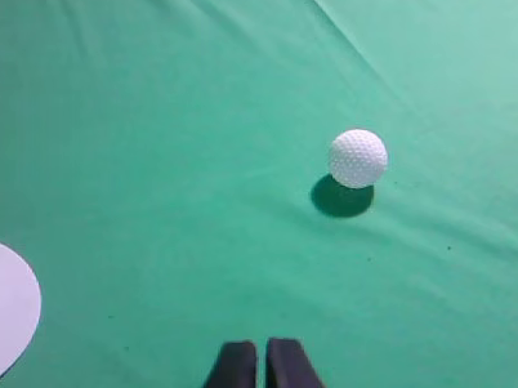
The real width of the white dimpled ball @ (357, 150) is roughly 0.038 m.
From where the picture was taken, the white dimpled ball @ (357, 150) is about 0.410 m away.
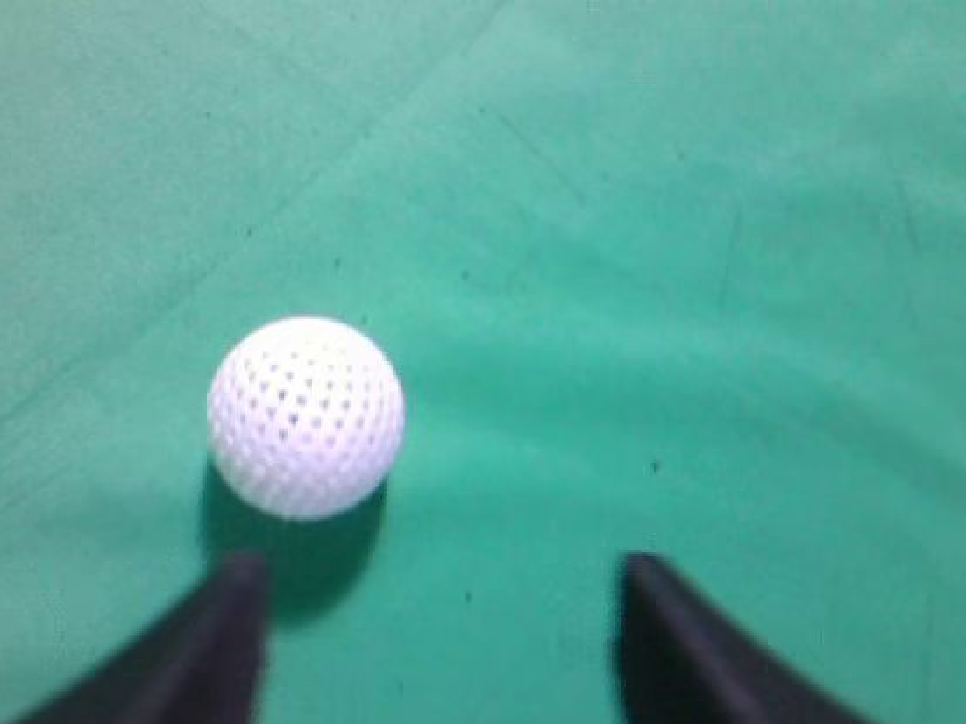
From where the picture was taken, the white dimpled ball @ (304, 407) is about 0.151 m away.
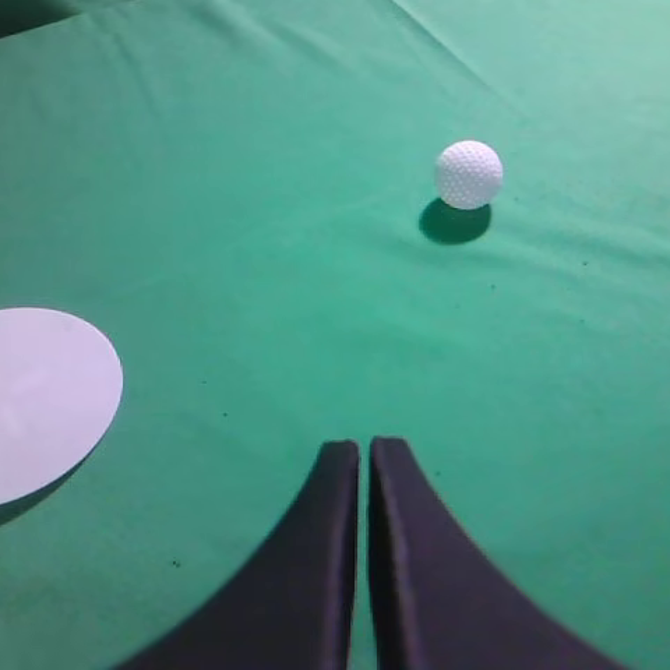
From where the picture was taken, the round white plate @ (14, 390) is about 0.347 m away.
